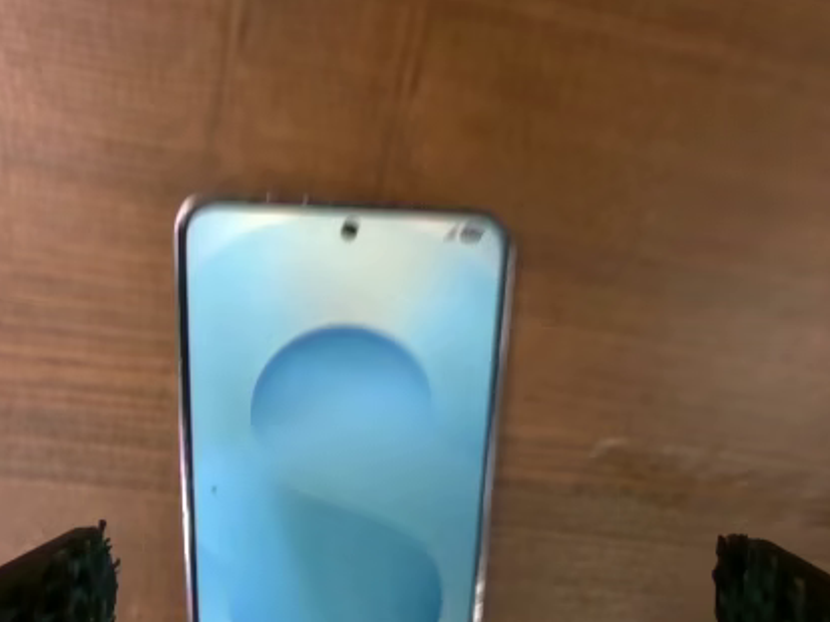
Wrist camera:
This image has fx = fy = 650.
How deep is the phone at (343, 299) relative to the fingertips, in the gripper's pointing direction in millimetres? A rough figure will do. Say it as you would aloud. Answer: Sixty-four millimetres
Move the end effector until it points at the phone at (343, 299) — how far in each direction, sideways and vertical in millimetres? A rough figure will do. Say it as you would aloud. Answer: Left eighteen millimetres, up sixteen millimetres
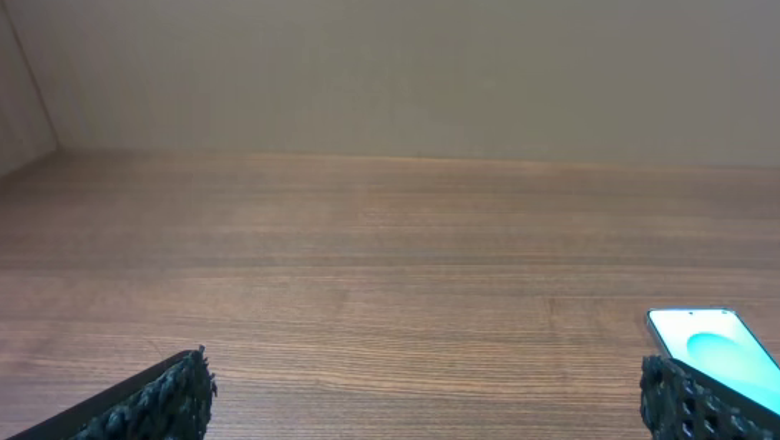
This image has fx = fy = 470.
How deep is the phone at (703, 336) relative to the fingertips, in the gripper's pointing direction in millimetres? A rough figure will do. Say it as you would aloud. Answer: One hundred ninety-two millimetres
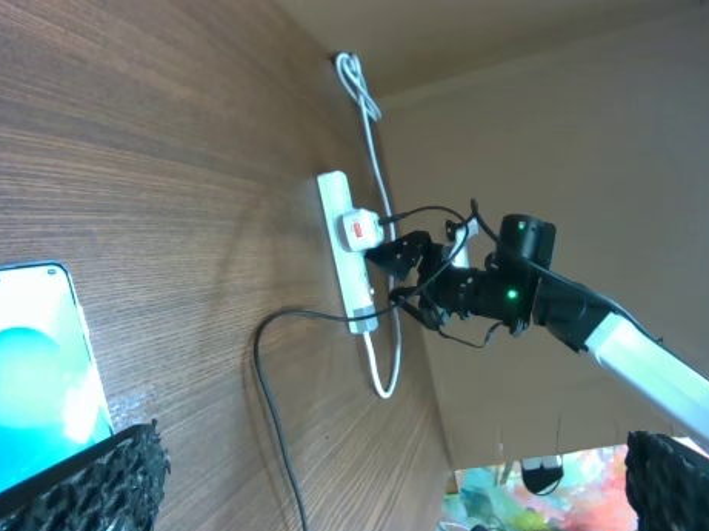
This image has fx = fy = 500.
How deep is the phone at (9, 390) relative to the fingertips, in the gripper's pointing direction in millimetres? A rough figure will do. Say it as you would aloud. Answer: Ninety-one millimetres
